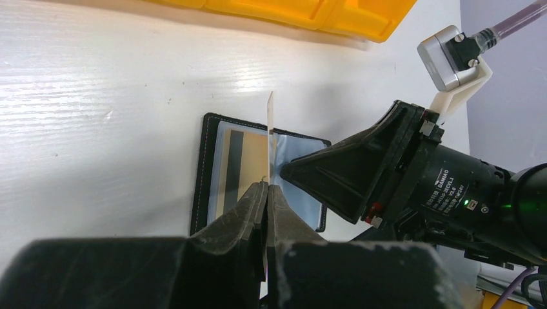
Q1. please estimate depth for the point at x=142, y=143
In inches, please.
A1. About 7.8 inches from the camera.

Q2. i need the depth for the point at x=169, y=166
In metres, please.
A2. Roughly 0.210 metres from the viewpoint.

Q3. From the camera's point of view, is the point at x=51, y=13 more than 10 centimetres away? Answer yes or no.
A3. yes

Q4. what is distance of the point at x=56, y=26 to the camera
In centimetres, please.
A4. Roughly 16.6 centimetres from the viewpoint.

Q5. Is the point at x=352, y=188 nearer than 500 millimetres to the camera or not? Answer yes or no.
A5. yes

